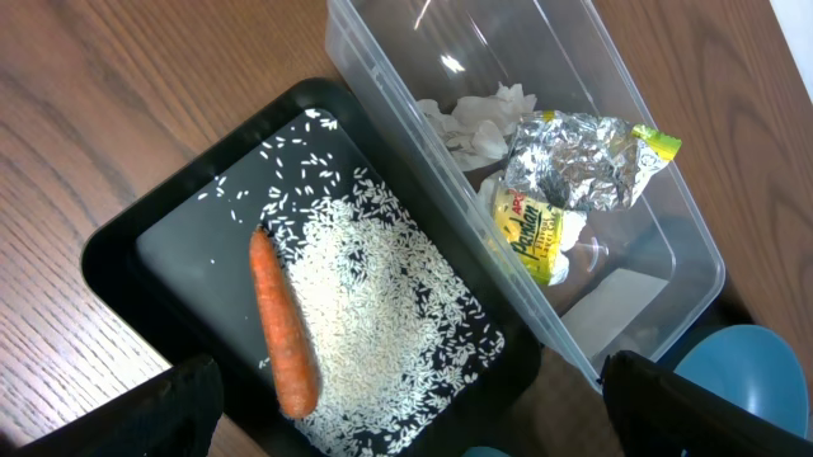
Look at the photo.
[request] What is the fingertip distance to the black tray at (159, 306)? In cm, please.
[reply] About 23.9 cm.
[request] how far ahead of the gripper tips is the carrot at (283, 329) along its axis
In cm, please.
[reply] 14.4 cm along the approach axis.
[request] Which way should the end effector shift to line up with the carrot at (283, 329), left or right?
[reply] It's left for the carrot at (283, 329).
